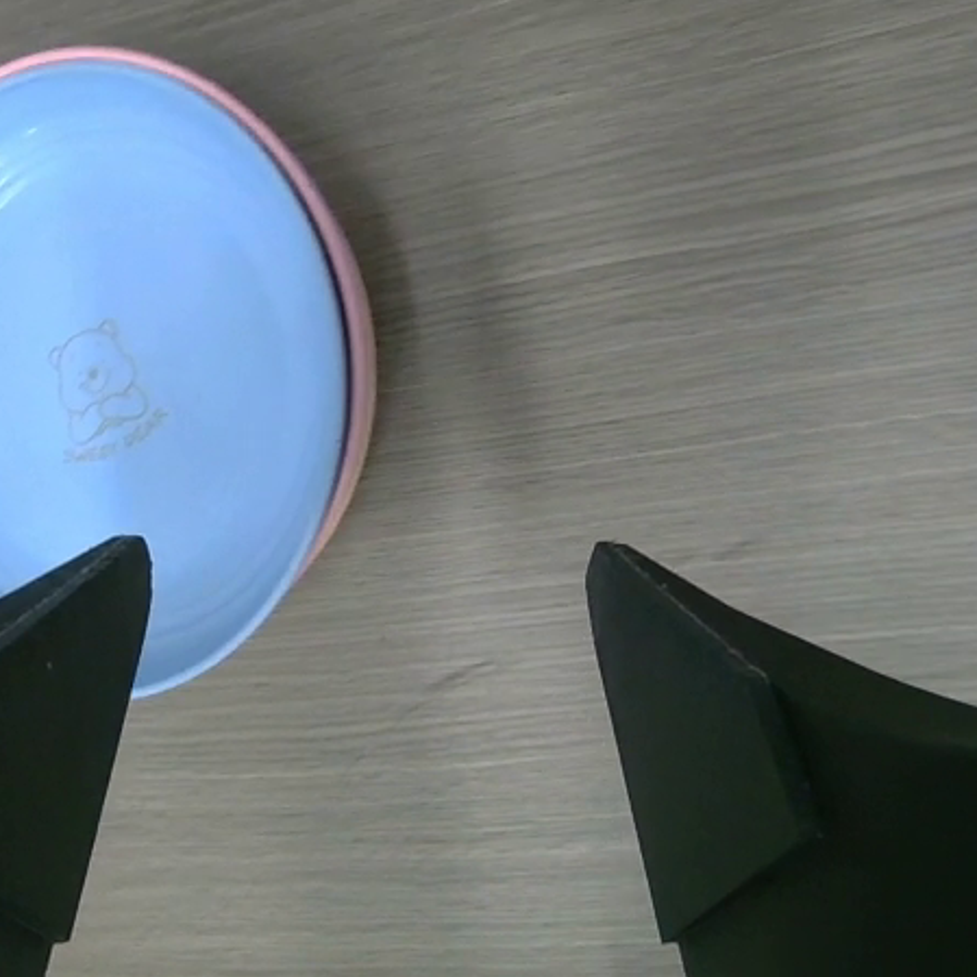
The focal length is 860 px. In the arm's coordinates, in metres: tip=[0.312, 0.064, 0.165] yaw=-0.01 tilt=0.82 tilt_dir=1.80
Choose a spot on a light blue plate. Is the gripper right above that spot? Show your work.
Light blue plate: pixel (94, 370)
Going straight down, the gripper lands at: (479, 475)
Gap right in the image ~ -0.135 m
Gap up in the image ~ 0.034 m
Image right, in the arm's axes = (cos(yaw), sin(yaw)) = (cos(-0.01), sin(-0.01)) = (1.000, -0.010)
Image up, in the arm's axes = (-sin(yaw), cos(yaw)) = (0.010, 1.000)
Move = gap right * image right + gap up * image up = -0.135 * (1.000, -0.010) + 0.034 * (0.010, 1.000) = (-0.135, 0.035) m
Target = tip + move = (0.312, 0.064) + (-0.135, 0.035) = (0.177, 0.099) m
Length of the move = sqrt((-0.135)**2 + 0.035**2) = 0.139 m
Lined up (within 0.02 m)? 0.139 >= 0.02, so no
